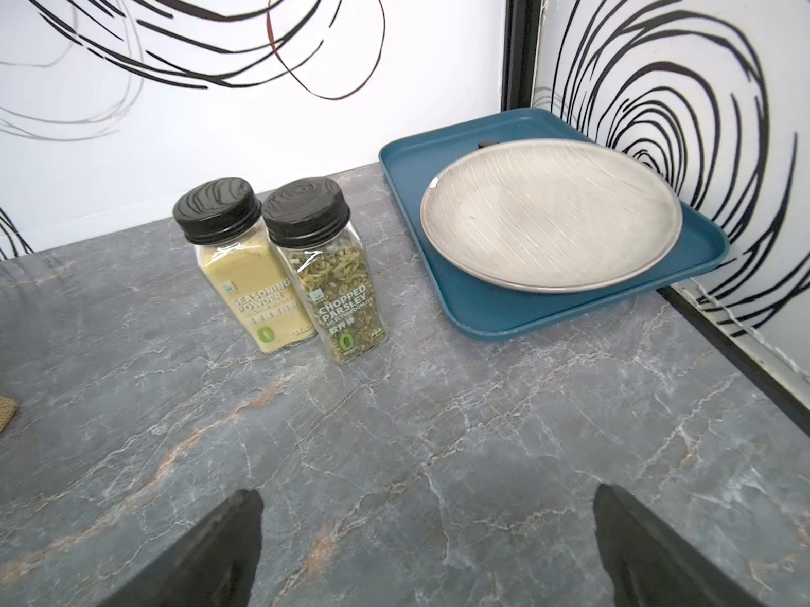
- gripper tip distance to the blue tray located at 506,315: 163 millimeters.
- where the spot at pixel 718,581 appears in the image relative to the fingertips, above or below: Below.
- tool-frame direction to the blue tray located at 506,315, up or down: Down.
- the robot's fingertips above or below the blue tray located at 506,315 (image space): Below.
